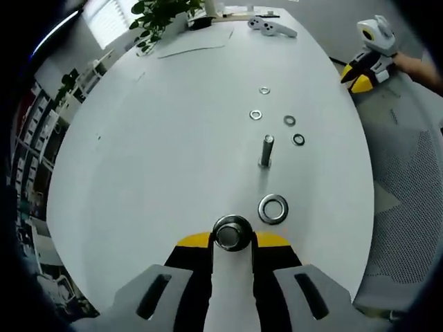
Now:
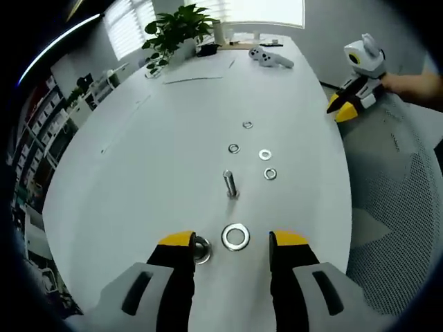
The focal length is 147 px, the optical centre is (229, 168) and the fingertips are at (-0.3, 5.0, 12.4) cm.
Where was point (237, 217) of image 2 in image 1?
[272, 188]
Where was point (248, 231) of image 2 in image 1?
[285, 202]
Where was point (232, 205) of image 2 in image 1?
[265, 176]
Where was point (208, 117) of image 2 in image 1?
[218, 85]
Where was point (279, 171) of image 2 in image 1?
[307, 136]
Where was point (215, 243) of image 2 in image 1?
[251, 218]
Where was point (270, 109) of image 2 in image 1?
[283, 75]
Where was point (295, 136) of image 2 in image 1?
[314, 102]
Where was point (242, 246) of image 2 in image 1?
[281, 218]
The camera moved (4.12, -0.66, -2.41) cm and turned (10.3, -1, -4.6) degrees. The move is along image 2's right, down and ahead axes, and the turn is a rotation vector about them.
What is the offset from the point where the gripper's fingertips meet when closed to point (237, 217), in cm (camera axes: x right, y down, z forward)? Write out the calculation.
In image 1: (272, 188)
Lens distortion: small
Without the rotation = (272, 188) rotated by (-10.3, 1, 4.6) degrees = (274, 220)
Parallax in x = 274 − 237 = 37 px
Pixels from centre = 274 − 229 = 45 px
Depth = (focal length × move right − pixels from centre × move ahead) / parallax = (147 × 4.12 − 45 × (-2.41)) / 37 = (605.64 − (-108.45)) / 37 = 714.09 / 37 = 19.3 cm
Right of the camera ≈ 1.1 cm
Down from the camera ≈ 6.7 cm
Offset = (right, down, depth) − fingertips = (1.1, 6.7, 19.3) − (-0.3, 5.0, 12.4) = (1.4, 1.7, 6.9) cm
Between the fingers? no
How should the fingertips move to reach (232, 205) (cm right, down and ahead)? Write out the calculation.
In image 1: (265, 176)
Lens distortion: small
Without the rotation = (265, 176) rotated by (-10.3, 1, 4.6) degrees = (267, 206)
Parallax in x = 267 − 232 = 35 px
Pixels from centre = 267 − 229 = 38 px
Depth = (focal length × move right − pixels from centre × move ahead) / parallax = (147 × 4.12 − 38 × (-2.41)) / 35 = (605.64 − (-91.58)) / 35 = 697.22 / 35 = 19.9 cm
Right of the camera ≈ 0.4 cm
Down from the camera ≈ 5.2 cm
Offset = (right, down, depth) − fingertips = (0.4, 5.2, 19.9) − (-0.3, 5.0, 12.4) = (0.7, 0.2, 7.5) cm
Between the fingers? no
